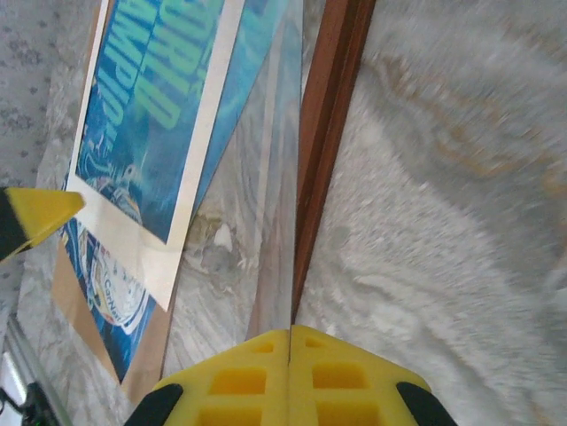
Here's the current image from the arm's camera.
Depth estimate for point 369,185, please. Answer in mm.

177

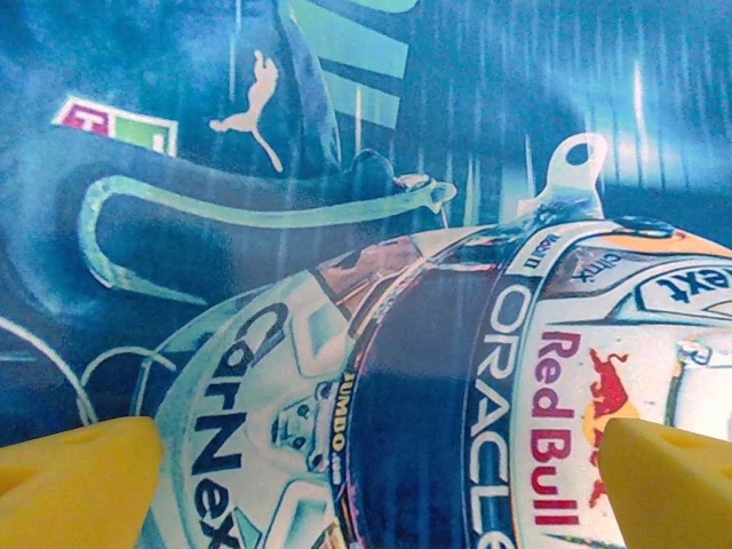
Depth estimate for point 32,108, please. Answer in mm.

87

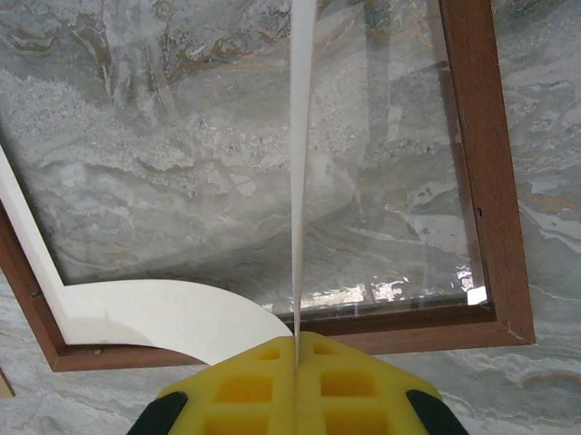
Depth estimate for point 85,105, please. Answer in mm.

218

